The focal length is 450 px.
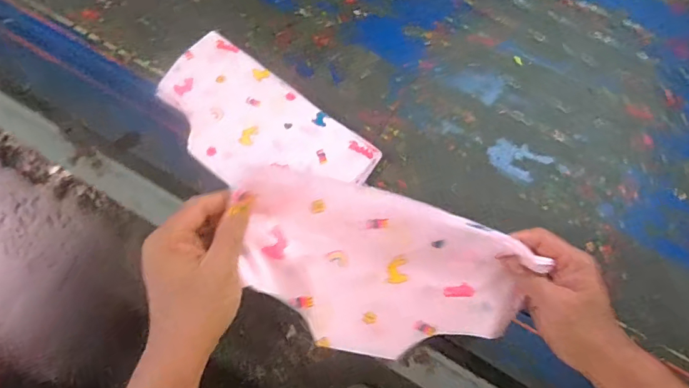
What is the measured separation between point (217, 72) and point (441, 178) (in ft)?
1.144

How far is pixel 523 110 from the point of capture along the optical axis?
0.671 metres

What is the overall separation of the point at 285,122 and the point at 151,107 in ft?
0.693

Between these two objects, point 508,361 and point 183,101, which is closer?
point 508,361

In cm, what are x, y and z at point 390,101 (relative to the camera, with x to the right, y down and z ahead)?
(6.8, -13.7, 66.7)

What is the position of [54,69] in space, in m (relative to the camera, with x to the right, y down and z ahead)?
(-0.436, -0.187, 0.680)

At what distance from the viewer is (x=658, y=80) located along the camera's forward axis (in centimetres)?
70.2

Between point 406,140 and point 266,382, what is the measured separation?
982 millimetres

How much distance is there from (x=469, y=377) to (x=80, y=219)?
1452 millimetres

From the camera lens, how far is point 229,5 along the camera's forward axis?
28.39 inches

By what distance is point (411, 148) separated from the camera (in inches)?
25.44

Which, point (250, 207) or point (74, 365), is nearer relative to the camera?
point (250, 207)

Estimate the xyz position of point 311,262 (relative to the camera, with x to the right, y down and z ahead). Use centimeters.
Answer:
(-3.1, 6.5, 43.1)

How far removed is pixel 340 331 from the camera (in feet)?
1.451

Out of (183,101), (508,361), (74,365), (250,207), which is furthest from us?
(74,365)

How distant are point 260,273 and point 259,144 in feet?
0.787

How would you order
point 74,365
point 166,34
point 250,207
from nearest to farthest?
point 250,207 < point 166,34 < point 74,365

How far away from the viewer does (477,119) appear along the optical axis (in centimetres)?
66.6

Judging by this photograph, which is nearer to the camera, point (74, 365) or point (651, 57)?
point (651, 57)

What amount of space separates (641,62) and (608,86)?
0.279ft

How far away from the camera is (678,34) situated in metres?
0.725

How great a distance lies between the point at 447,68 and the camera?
69.0cm

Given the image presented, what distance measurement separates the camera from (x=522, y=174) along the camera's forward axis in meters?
0.635
